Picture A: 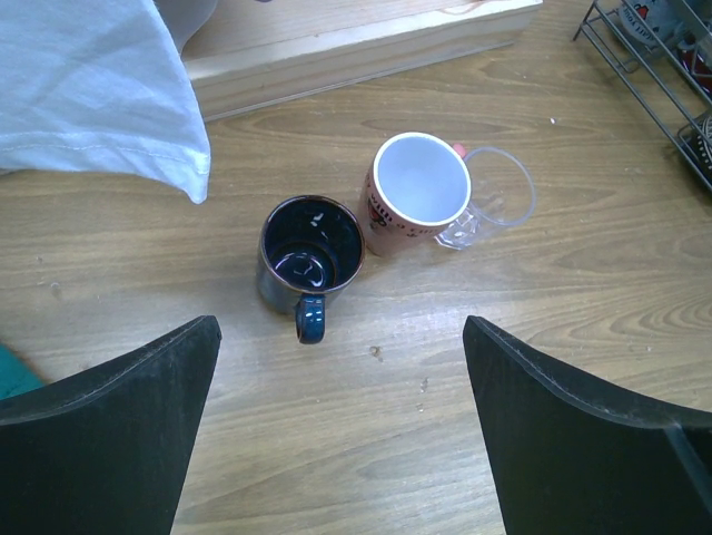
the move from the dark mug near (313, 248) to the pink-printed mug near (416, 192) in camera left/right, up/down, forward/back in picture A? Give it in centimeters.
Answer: right: 7.8 centimetres, up: 4.2 centimetres, forward: 0.5 centimetres
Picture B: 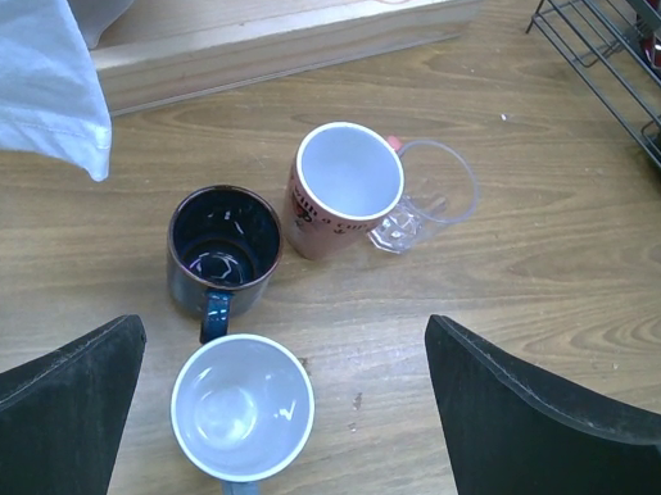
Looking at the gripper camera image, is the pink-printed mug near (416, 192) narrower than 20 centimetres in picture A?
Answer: yes
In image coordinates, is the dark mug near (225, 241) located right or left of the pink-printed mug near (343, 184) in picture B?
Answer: left
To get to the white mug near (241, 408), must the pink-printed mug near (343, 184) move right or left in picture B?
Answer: left
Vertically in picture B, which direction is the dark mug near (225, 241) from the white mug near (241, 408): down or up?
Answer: up
